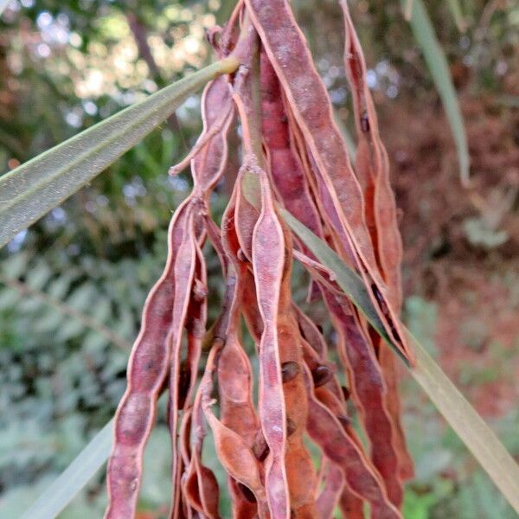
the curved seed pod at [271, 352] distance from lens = 19.4 cm.
